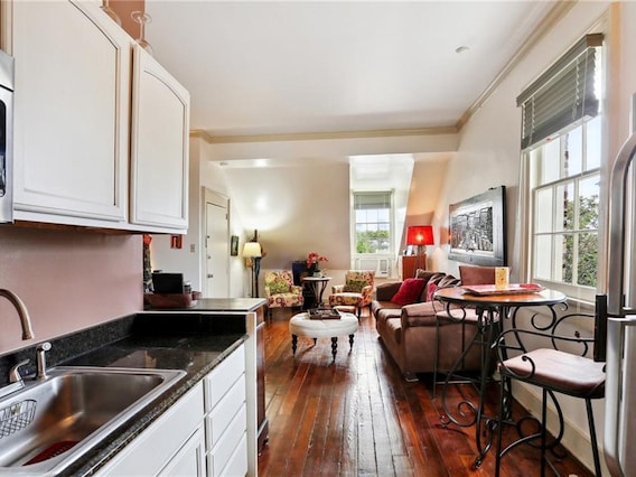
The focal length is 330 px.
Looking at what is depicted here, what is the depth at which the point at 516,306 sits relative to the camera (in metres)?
1.68

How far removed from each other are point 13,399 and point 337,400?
217 cm

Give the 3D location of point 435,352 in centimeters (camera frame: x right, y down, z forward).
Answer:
(105, 101, 294)

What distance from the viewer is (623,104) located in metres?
1.58

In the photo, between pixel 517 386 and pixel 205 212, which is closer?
pixel 517 386

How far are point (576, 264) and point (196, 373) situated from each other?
7.49 feet

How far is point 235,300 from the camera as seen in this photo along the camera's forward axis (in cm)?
211

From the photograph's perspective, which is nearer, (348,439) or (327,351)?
(348,439)

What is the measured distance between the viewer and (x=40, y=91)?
0.96 metres

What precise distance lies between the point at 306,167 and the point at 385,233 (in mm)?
2475

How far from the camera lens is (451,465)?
189cm

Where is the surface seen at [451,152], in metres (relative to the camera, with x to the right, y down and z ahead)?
(1.78, -1.13, 4.35)

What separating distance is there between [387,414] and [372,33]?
110 inches

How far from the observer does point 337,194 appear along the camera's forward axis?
592 cm

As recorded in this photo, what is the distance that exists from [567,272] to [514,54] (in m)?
1.76

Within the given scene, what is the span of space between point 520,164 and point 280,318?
4.43 metres

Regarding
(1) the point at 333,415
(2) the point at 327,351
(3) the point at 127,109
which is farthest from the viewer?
(2) the point at 327,351

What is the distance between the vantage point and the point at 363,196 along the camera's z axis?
23.3ft

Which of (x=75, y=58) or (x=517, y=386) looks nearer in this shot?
(x=75, y=58)

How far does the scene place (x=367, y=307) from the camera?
6.20m

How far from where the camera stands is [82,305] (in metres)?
1.46

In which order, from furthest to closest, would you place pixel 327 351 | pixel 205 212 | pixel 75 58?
pixel 205 212, pixel 327 351, pixel 75 58

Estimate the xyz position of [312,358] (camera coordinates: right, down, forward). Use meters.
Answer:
(-0.05, 1.34, 3.72)
